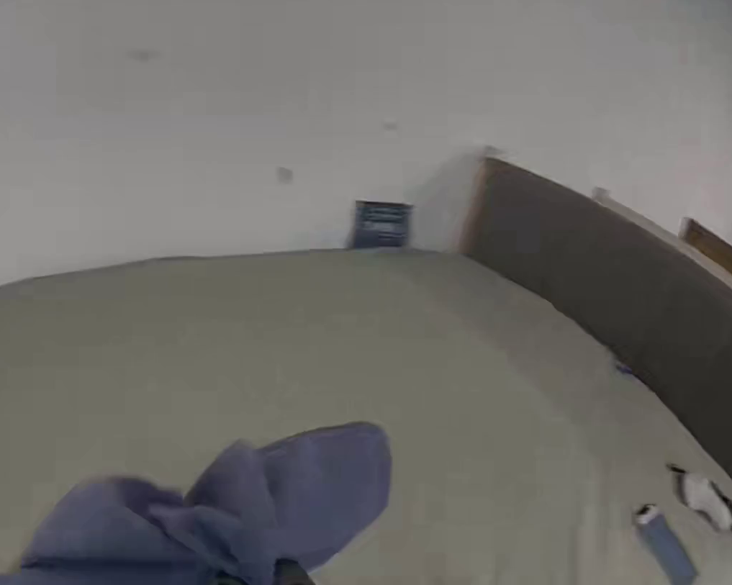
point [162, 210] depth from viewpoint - 84.4cm.
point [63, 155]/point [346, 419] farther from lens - Point [63, 155].
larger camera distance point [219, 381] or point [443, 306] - Point [443, 306].
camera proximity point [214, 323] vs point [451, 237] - Point [214, 323].
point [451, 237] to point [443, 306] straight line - 49.1cm.
